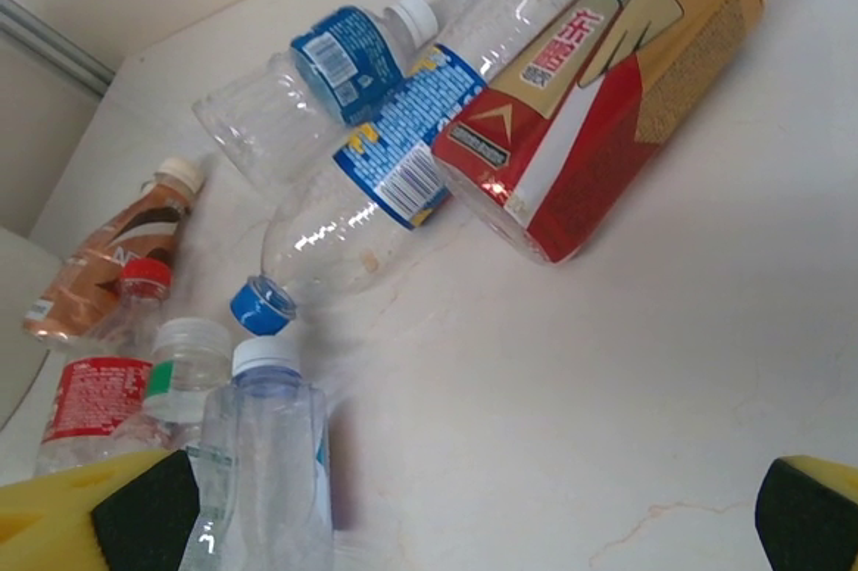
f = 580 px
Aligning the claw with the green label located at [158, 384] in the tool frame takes 16.5 cm to the left and 11.3 cm down.
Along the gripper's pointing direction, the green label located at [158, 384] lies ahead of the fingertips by 17.1 cm.
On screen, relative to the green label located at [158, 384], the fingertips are lower.
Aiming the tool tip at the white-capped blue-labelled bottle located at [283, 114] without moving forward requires 11.5 cm to the left and 0.3 cm up.
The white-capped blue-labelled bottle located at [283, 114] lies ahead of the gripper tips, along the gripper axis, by 28.4 cm.
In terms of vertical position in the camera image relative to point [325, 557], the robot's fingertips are further up.
